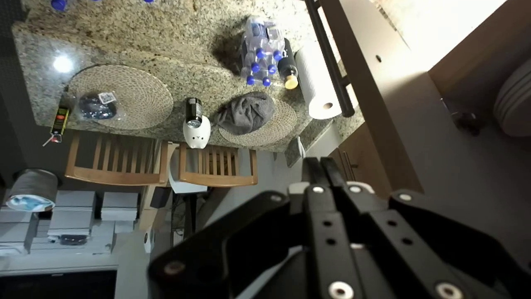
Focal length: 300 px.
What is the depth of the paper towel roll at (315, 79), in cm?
123.5
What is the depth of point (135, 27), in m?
1.071
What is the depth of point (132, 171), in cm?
163.9
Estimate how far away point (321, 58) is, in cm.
121.2
